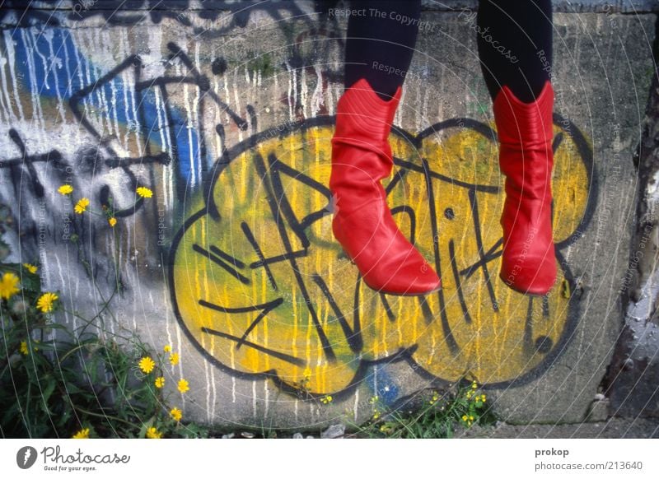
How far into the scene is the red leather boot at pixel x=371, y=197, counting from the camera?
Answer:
approximately 1.336m
